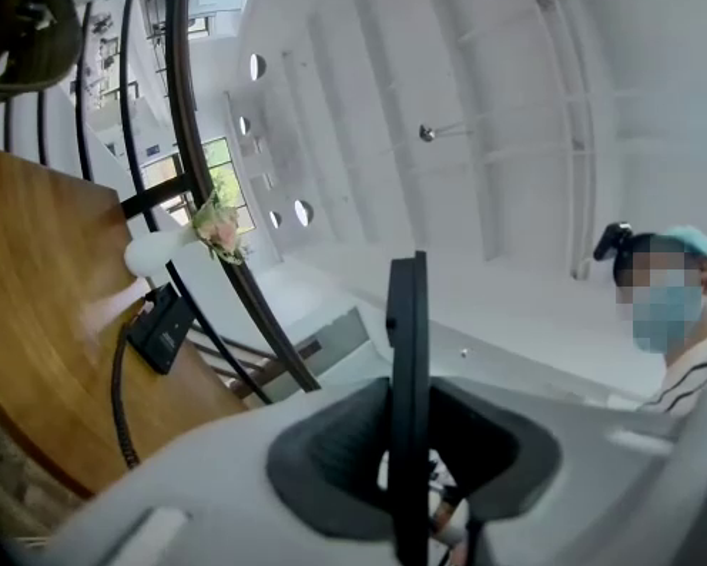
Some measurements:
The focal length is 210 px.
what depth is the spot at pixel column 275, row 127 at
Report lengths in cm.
Around 509.2 centimetres.
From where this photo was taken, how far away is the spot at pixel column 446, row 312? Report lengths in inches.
I'd estimate 94.7 inches.
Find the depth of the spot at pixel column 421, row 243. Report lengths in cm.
About 407.7 centimetres.
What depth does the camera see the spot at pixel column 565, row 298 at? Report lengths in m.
Somewhere near 1.700 metres.
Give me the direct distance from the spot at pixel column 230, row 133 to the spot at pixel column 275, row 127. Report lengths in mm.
Best guess: 1413 millimetres.
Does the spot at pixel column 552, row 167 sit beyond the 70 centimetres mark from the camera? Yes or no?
Yes.
